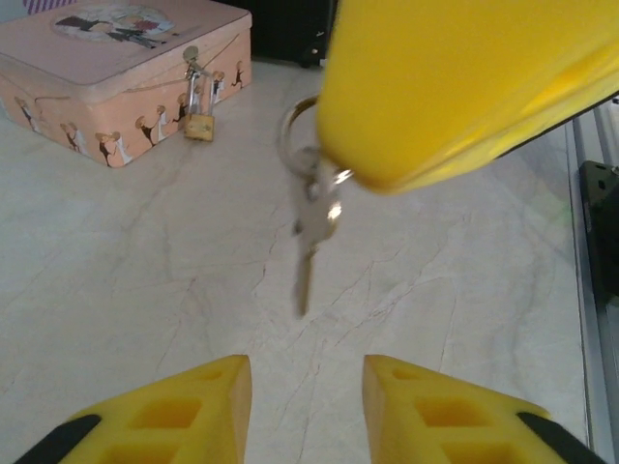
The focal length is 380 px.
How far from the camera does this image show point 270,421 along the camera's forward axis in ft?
0.73

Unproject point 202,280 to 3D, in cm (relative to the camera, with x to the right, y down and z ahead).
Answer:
(-7.7, 3.6, 28.9)

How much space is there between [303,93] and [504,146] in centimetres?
46.8

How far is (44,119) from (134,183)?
12.0cm

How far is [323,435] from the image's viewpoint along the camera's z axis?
0.723 feet

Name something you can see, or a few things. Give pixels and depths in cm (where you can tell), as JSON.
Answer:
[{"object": "small brass padlock", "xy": [199, 124], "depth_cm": 40.0}, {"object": "pink tin", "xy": [116, 58], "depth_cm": 34.9}, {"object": "key", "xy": [306, 237]}]

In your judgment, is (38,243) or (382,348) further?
(38,243)

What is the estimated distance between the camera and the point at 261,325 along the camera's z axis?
267mm

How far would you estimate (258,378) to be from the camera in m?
0.24

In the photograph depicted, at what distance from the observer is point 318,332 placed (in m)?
0.27

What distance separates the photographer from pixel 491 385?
0.25 metres

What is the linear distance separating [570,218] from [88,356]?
16.76 inches

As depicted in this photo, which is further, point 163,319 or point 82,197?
point 82,197

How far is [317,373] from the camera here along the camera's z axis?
24.6cm

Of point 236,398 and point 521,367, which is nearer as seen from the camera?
point 236,398

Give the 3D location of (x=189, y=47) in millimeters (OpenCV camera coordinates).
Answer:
(-117, -189, 385)

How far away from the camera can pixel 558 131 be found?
1.567 feet

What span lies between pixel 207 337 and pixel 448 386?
0.21m
